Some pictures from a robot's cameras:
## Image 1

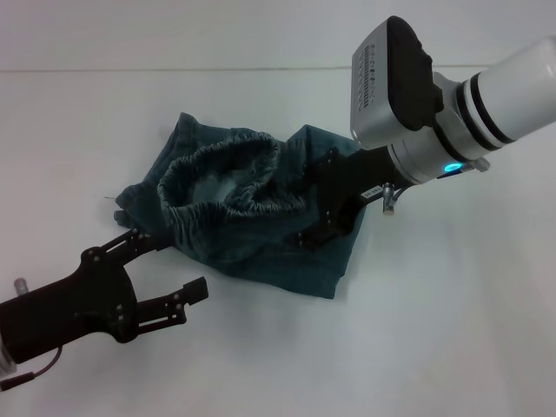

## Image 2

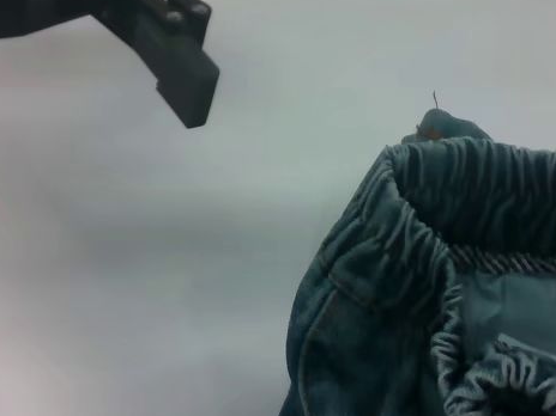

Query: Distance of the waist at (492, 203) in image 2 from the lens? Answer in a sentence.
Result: From where the picture was taken, the waist at (492, 203) in image 2 is about 10.5 inches away.
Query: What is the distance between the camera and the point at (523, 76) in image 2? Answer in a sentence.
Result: The camera sees the point at (523, 76) in image 2 at a depth of 16.1 inches.
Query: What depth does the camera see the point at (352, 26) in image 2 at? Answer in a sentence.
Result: The distance from the camera to the point at (352, 26) in image 2 is 17.3 inches.
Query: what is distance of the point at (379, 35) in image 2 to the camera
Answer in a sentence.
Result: The camera sees the point at (379, 35) in image 2 at a depth of 17.1 inches.
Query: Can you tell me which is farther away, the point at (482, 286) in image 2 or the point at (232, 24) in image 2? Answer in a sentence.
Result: Between the point at (232, 24) in image 2 and the point at (482, 286) in image 2, the one that lies farther from the camera is the point at (232, 24) in image 2.
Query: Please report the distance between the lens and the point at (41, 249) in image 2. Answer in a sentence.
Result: The point at (41, 249) in image 2 has a depth from the camera of 12.9 inches.
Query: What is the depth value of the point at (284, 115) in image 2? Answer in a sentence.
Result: Along the camera's viewing axis, the point at (284, 115) in image 2 is 15.2 inches out.
